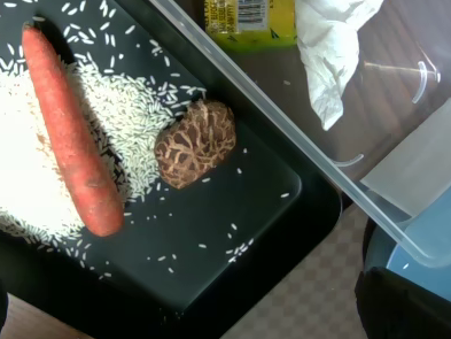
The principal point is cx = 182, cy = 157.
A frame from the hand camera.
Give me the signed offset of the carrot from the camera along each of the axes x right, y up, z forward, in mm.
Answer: (-66, 14, 222)
